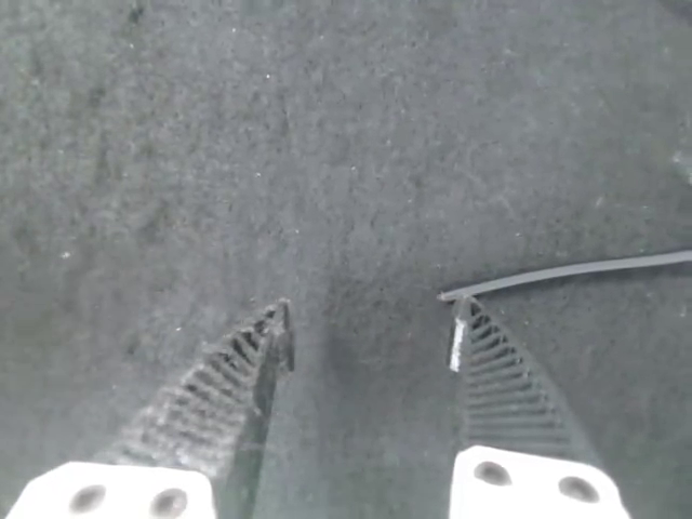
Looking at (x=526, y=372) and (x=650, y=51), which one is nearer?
(x=526, y=372)

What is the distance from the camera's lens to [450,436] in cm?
13.3

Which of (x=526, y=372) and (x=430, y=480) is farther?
(x=430, y=480)

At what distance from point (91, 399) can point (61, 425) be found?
1.2cm

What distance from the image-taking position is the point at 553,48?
132 millimetres

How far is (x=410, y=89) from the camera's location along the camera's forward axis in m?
0.13

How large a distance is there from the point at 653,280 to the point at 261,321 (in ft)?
0.34

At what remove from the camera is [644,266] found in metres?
0.13

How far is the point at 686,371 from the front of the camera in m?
0.13

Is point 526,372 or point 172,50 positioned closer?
point 526,372

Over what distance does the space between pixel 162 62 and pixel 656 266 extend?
0.14m

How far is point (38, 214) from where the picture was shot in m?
0.14

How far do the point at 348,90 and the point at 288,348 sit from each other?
0.234ft

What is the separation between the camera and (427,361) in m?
0.13

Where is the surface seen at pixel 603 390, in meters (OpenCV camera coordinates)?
(0.070, 0.037, 0.130)

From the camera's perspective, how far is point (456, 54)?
0.438ft

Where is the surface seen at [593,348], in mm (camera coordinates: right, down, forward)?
(67, 26, 130)

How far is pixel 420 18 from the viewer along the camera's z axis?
13.4 centimetres

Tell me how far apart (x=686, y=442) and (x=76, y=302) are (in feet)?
0.56

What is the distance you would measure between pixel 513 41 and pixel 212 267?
0.10 meters

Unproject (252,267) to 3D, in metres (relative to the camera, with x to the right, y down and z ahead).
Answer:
(-0.024, 0.004, 0.136)
